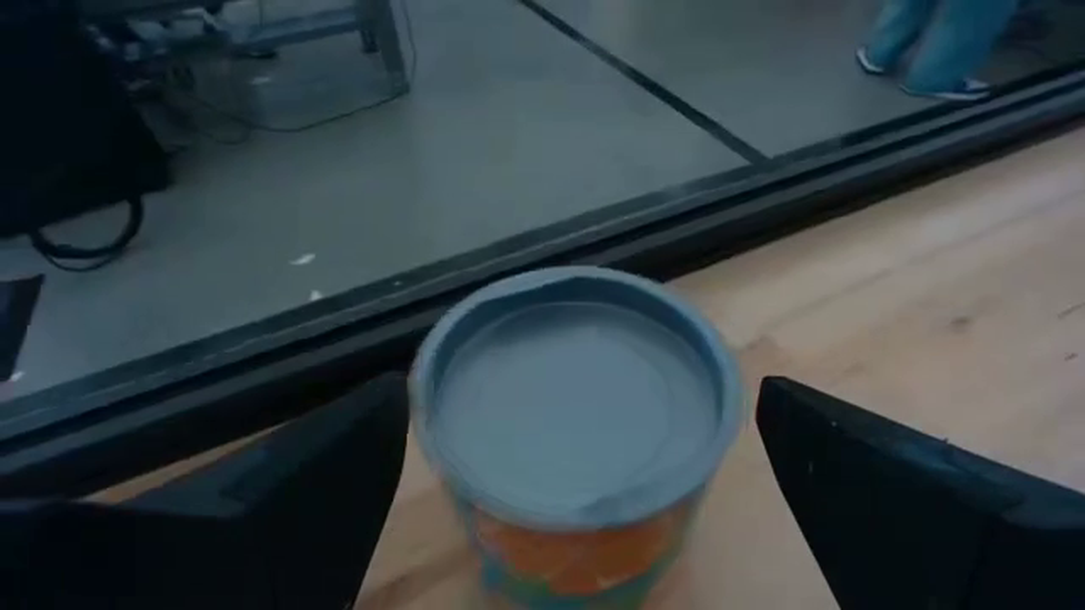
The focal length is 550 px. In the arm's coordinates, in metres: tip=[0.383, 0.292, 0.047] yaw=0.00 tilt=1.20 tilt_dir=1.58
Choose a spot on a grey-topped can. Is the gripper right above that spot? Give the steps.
Grey-topped can: pixel (577, 422)
Going straight down, the gripper lands at: (596, 418)
Gap right in the image ~ -0.004 m
Gap up in the image ~ -0.001 m
Image right, in the arm's axes = (cos(yaw), sin(yaw)) = (cos(0.00), sin(0.00)) = (1.000, 0.000)
Image up, in the arm's axes = (-sin(yaw), cos(yaw)) = (0.000, 1.000)
Move = gap right * image right + gap up * image up = -0.004 * (1.000, 0.000) + (-0.001) * (0.000, 1.000) = (-0.004, -0.001) m
Target = tip + move = (0.383, 0.292) + (-0.004, -0.001) = (0.379, 0.291) m
Distance to move = sqrt((-0.004)**2 + (-0.001)**2) = 0.004 m
Lined up (within 0.02 m)? 0.004 < 0.02, so yes
